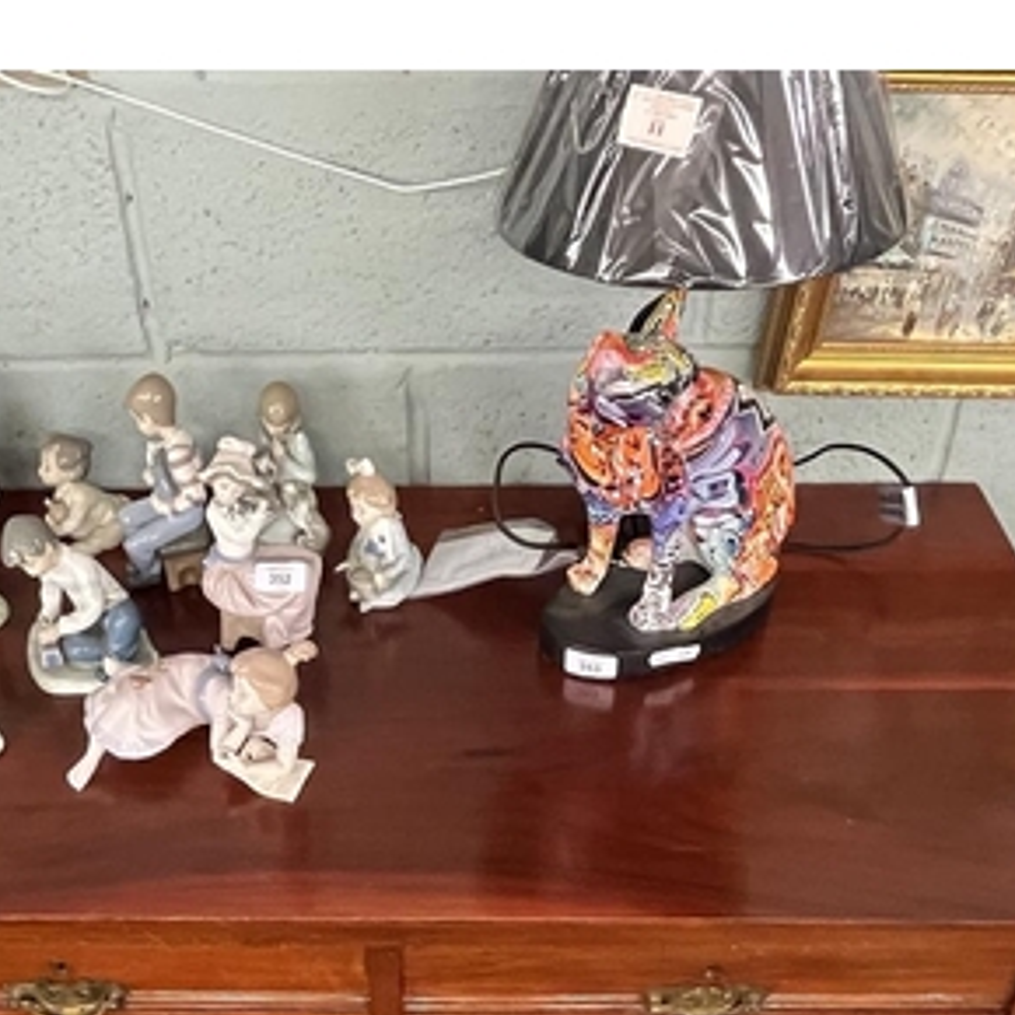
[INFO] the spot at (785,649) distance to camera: 1.46m.
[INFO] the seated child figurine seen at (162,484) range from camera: 1.46m.
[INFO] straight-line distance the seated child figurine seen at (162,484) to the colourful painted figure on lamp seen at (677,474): 0.37m.
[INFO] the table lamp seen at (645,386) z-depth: 1.33m.
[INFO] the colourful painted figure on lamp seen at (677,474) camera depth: 1.37m.
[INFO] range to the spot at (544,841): 1.32m.
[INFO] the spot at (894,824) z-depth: 1.33m.
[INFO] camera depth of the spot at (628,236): 1.23m.
